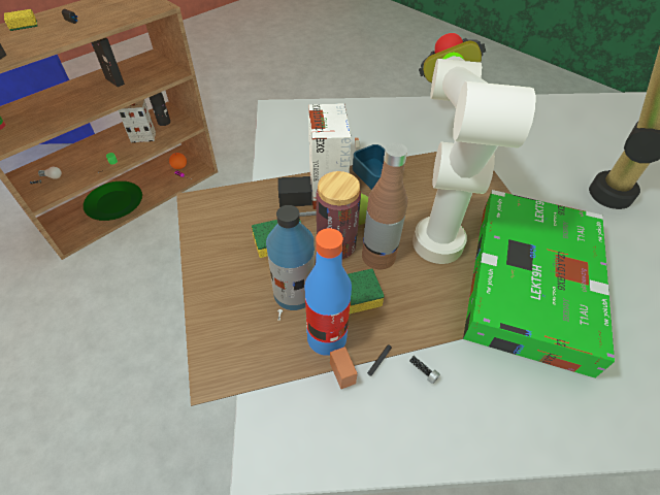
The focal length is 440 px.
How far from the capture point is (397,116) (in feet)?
3.43

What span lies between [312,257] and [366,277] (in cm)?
11.6

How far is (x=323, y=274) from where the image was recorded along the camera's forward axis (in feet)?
1.71

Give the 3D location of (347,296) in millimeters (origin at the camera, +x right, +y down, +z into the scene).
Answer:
(21, 61, 551)

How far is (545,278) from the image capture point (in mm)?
677

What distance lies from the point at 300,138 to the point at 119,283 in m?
1.21

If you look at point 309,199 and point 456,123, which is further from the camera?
point 309,199

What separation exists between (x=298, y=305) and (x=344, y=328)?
4.18 inches

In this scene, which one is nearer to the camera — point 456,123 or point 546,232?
point 456,123

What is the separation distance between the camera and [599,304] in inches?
25.55

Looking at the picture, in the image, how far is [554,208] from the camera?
0.77m

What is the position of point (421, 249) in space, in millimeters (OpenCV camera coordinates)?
(157, 3, 756)

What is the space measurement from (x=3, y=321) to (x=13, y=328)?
0.200ft

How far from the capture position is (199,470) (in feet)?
4.47

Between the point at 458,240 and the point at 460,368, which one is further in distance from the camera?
the point at 458,240

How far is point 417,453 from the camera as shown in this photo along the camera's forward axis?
569 millimetres

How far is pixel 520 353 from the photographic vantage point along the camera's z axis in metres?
0.65
